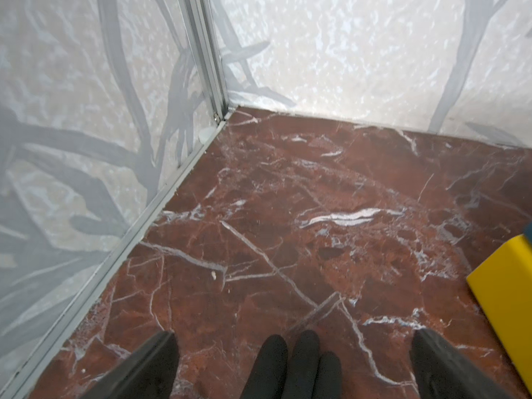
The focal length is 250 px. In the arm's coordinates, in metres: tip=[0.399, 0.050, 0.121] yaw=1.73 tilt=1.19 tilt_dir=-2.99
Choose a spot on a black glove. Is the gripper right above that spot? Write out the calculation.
Black glove: pixel (287, 368)
Going straight down, the gripper lands at: (294, 384)
Error right in the image ≈ -0.005 m
Error up in the image ≈ 0.010 m
Image right, in the arm's axes = (cos(yaw), sin(yaw)) = (cos(1.73), sin(1.73)) = (-0.159, 0.987)
Image up, in the arm's axes = (-sin(yaw), cos(yaw)) = (-0.987, -0.159)
Move = error right * image right + error up * image up = -0.005 * (-0.159, 0.987) + 0.010 * (-0.987, -0.159) = (-0.009, -0.007) m
Goal = tip + move = (0.399, 0.050) + (-0.009, -0.007) = (0.390, 0.043) m
Distance to move = sqrt((-0.009)^2 + (-0.007)^2) = 0.011 m
Lined up (within 0.02 m)? 0.011 < 0.02, so yes
